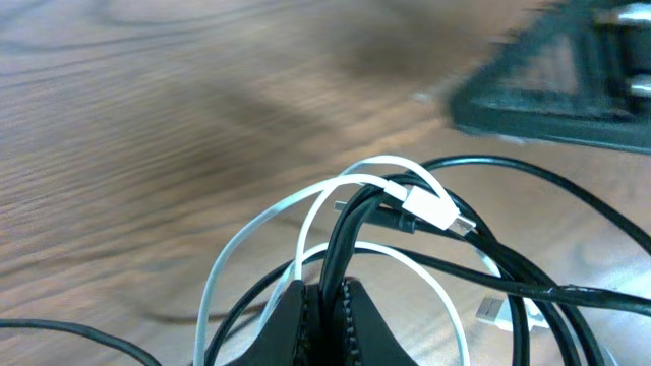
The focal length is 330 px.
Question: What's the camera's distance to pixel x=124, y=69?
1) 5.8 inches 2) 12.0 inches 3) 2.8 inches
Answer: 2

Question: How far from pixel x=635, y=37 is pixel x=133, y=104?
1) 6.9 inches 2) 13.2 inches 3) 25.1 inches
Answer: 2

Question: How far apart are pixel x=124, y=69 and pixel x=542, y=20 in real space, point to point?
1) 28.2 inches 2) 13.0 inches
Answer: 2

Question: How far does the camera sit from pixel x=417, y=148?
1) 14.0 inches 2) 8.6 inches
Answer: 1

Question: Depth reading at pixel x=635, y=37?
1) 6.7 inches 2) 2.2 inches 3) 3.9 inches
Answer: 3

